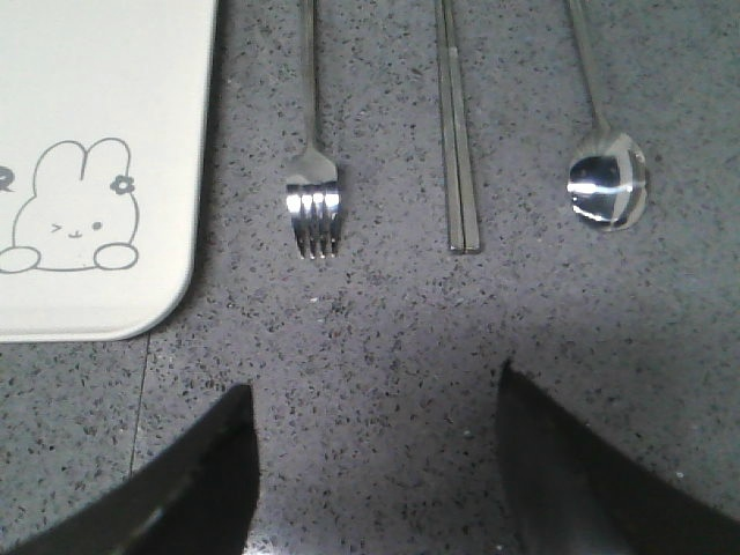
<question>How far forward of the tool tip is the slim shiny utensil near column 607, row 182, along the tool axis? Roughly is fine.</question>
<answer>That'd be 0.16 meters.</answer>
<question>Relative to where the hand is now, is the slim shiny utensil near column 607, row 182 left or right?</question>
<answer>My answer: right.</answer>
